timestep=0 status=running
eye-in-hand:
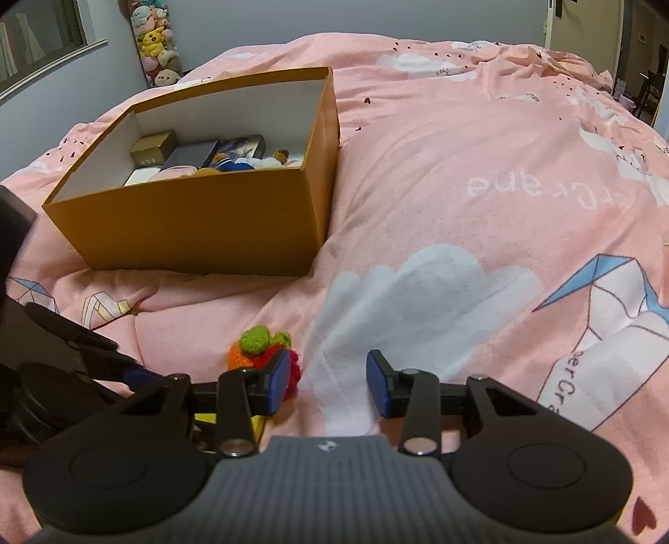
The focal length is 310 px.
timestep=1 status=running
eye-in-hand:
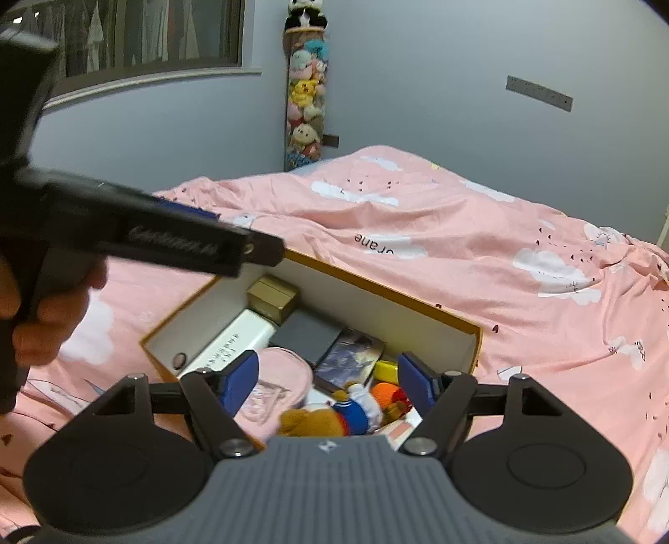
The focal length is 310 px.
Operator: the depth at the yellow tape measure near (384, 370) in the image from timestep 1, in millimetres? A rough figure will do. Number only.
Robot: 351
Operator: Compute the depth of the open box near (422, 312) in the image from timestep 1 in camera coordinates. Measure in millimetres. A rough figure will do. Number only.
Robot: 339
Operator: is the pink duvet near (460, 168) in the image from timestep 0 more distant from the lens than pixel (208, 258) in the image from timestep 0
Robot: No
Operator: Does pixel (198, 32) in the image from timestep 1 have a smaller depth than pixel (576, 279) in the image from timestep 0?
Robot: No
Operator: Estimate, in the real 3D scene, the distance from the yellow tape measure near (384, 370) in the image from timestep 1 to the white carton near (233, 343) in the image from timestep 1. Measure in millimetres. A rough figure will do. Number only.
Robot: 192
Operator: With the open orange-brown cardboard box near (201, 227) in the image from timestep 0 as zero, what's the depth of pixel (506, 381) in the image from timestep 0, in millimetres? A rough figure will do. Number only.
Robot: -132
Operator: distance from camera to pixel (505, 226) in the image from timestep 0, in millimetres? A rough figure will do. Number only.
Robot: 142
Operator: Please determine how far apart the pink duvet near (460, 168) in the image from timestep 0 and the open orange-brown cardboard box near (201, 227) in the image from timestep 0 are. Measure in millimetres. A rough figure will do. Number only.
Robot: 199
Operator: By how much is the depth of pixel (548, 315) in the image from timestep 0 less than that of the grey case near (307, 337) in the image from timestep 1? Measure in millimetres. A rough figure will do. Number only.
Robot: 287
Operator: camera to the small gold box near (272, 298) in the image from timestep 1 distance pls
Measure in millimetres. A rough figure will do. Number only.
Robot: 410
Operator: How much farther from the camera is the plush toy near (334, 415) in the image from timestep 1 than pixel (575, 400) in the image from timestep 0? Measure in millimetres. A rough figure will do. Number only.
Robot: 204
